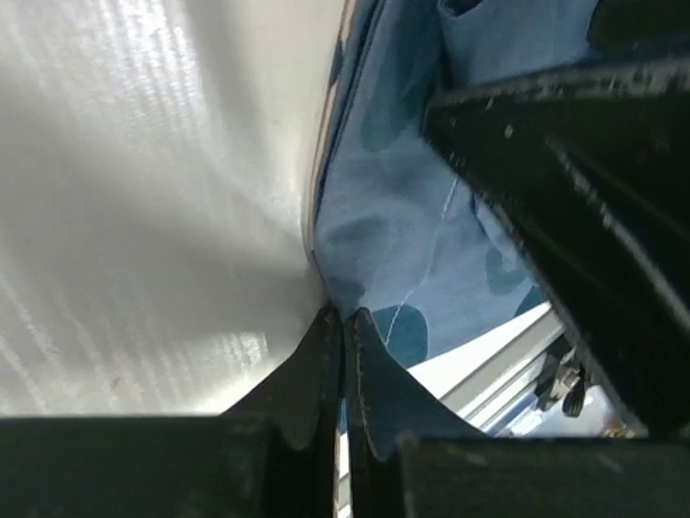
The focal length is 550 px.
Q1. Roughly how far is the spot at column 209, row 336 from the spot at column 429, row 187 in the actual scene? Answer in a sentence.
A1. The Euclidean distance from the spot at column 209, row 336 to the spot at column 429, row 187 measures 6.6 centimetres.

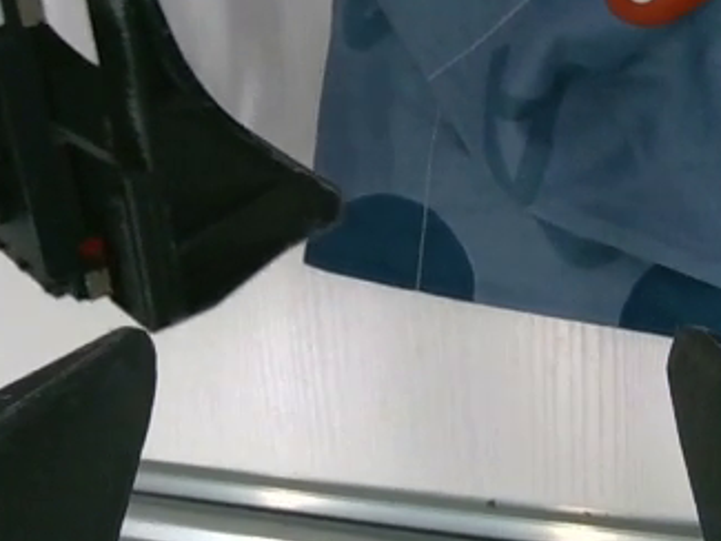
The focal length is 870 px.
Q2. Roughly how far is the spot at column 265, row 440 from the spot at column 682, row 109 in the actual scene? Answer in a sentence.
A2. The Euclidean distance from the spot at column 265, row 440 to the spot at column 682, row 109 measures 21.9 centimetres.

